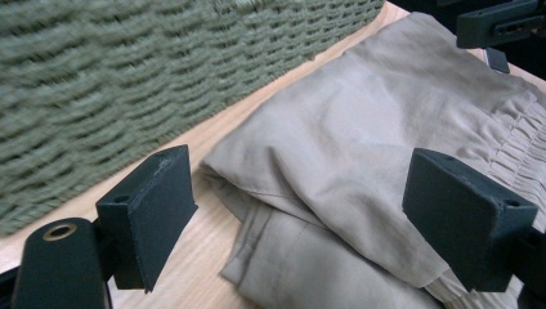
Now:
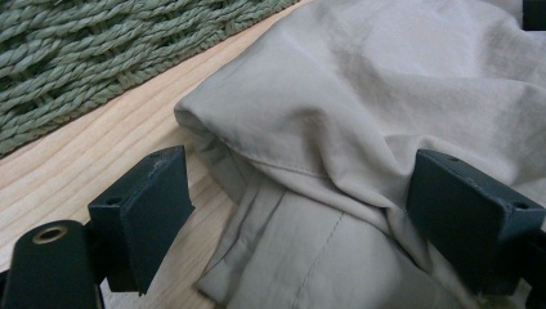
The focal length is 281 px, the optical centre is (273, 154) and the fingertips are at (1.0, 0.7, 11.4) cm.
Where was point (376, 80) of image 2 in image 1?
[330, 140]
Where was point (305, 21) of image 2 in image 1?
[282, 99]
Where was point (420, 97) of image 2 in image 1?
[358, 151]
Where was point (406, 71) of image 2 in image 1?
[350, 135]
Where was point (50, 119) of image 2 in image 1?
[114, 167]
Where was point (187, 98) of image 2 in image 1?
[206, 157]
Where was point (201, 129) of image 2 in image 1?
[216, 176]
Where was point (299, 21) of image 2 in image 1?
[278, 99]
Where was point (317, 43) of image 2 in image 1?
[291, 117]
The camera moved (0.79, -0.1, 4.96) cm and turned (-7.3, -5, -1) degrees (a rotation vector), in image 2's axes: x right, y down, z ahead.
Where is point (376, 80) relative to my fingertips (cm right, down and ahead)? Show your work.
In image 1: (330, 140)
Lens distortion: small
Corrected for the turn = (330, 140) rotated by (7.3, 5, 1) degrees = (358, 104)
Disparity in y = 104 - 80 = 24 px
Pixels from centre = 104 - 154 = -50 px
Depth = (focal length · move down - pixels from centre · move ahead) / disparity = (281 · (-0.1) - (-50) · 4.96) / 24 = (-28.1 - (-248)) / 24 = 219.9 / 24 = 9.2 cm
Right of the camera = (x - centre x) · depth / focal length = (376 - 273) · 9.2 / 281 = 3.4 cm
Down from the camera = (y - centre y) · depth / focal length = (80 - 154) · 9.2 / 281 = -2.4 cm
From the fingertips = (right, down, depth) - fingertips = (3.4, -2.4, 9.2) - (1.0, 0.7, 11.4) = (2.4, -3.1, -2.2) cm
Between the fingers? no
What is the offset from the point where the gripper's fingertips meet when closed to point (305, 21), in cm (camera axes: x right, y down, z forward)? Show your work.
In image 1: (282, 99)
Lens distortion: small
Corrected for the turn = (282, 99) rotated by (7.3, 5, 1) degrees = (309, 61)
Disparity in y = 61 - 21 = 40 px
Pixels from centre = 61 - 154 = -93 px
Depth = (focal length · move down - pixels from centre · move ahead) / disparity = (281 · (-0.1) - (-93) · 4.96) / 40 = (-28.1 - (-461.28)) / 40 = 433.18 / 40 = 10.8 cm
Right of the camera = (x - centre x) · depth / focal length = (305 - 273) · 10.8 / 281 = 1.2 cm
Down from the camera = (y - centre y) · depth / focal length = (21 - 154) · 10.8 / 281 = -5.1 cm
From the fingertips = (right, down, depth) - fingertips = (1.2, -5.1, 10.8) - (1.0, 0.7, 11.4) = (0.2, -5.8, -0.6) cm
Between the fingers? no
